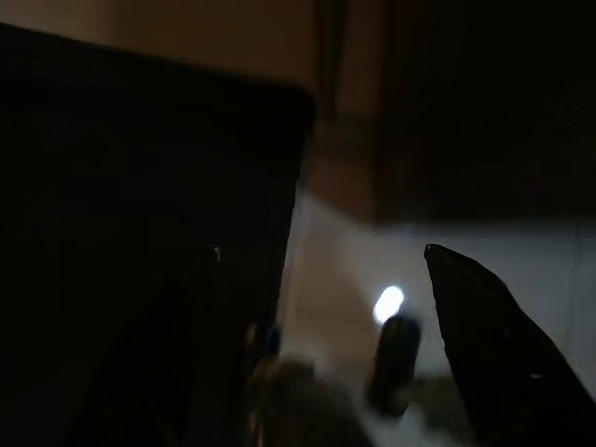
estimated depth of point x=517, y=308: 3 inches.
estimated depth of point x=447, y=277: 4 inches.
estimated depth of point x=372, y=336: 25 inches.
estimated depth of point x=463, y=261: 4 inches.
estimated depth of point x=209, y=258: 4 inches.
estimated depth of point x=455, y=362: 3 inches.
